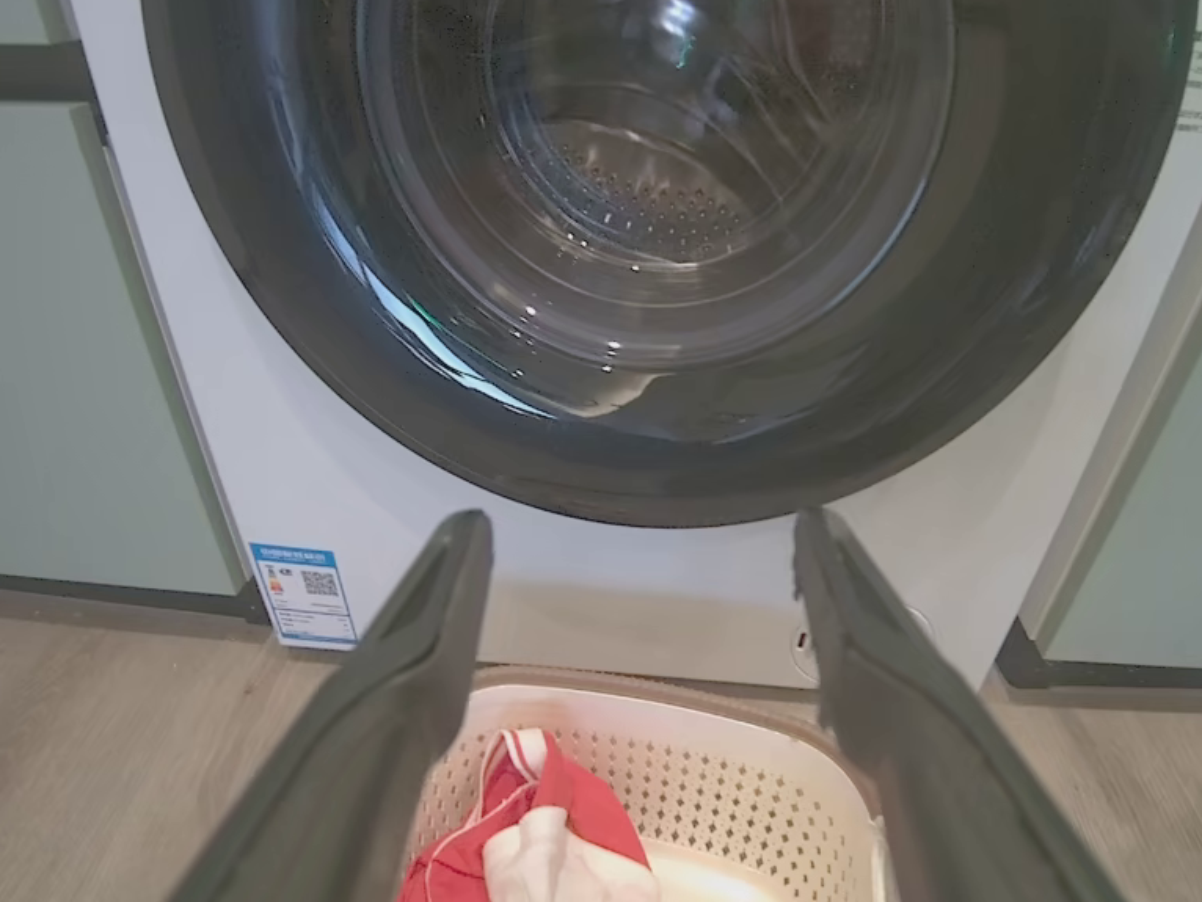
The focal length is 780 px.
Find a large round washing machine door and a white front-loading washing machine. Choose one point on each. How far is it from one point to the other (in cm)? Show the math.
Large round washing machine door: pixel (294, 289), depth ≈ 43.9 cm
White front-loading washing machine: pixel (262, 416), depth ≈ 52.8 cm
Difference in the image plane ≈ 9.5 cm
Depth difference = 52.8 - 43.9 = 8.9 cm
Distance = √(difference in the image plane² + depth difference²) = √(9.5² + 8.9²) = 13.0 cm
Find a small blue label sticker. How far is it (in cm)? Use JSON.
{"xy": [300, 595], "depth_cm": 63.0}
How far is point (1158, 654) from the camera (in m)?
0.622
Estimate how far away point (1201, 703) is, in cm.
71.0
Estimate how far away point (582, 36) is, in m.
0.406
